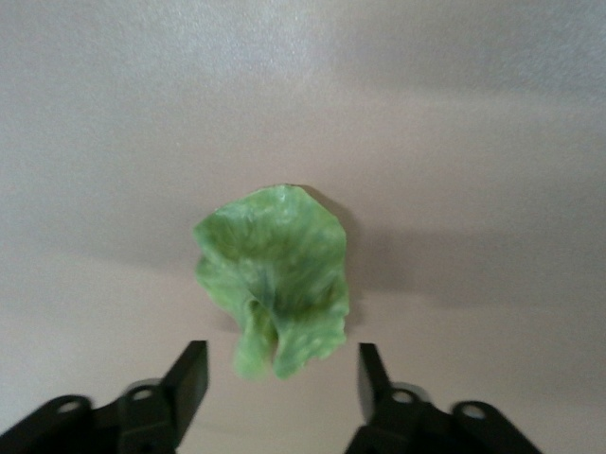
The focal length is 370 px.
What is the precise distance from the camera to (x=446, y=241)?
0.617 feet

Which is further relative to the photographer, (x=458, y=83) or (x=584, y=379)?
(x=584, y=379)

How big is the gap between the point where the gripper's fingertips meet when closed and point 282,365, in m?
0.037

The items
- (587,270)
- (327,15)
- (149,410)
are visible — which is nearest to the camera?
(149,410)

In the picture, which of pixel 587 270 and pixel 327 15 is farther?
pixel 587 270

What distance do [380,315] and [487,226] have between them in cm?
7.8

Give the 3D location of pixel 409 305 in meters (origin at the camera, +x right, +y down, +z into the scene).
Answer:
(0.059, 0.042, 0.210)

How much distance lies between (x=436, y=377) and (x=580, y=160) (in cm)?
14.8

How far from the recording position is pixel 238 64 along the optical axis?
0.167 metres

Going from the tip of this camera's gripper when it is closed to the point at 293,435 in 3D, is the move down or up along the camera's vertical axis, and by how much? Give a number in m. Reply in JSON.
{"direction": "down", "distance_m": 0.098}

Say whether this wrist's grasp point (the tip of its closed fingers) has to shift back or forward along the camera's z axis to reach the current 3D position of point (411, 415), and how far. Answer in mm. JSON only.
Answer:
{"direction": "back", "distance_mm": 60}

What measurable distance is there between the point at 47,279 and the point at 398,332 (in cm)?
24.0

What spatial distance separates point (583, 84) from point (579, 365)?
0.156m

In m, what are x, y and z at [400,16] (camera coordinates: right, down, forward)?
(0.038, -0.087, 0.147)

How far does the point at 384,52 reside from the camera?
0.154 m

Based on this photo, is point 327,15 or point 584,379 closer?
point 327,15

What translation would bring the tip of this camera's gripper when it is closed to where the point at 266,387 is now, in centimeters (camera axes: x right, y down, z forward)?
(-1.8, 5.1, 10.0)

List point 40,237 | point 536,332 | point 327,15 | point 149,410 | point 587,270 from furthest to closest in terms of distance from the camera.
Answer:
point 40,237
point 536,332
point 587,270
point 327,15
point 149,410

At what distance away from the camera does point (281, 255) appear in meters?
0.190

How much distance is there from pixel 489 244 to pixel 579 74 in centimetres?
8.2

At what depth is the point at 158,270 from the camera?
232 millimetres

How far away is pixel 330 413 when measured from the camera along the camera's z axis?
265 millimetres

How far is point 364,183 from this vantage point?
0.597 ft

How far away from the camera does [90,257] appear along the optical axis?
0.238 m

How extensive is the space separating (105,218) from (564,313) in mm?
266

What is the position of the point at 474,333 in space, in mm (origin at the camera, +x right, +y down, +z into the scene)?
(97, 59, 211)

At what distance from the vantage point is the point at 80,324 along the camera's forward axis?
10.65 inches
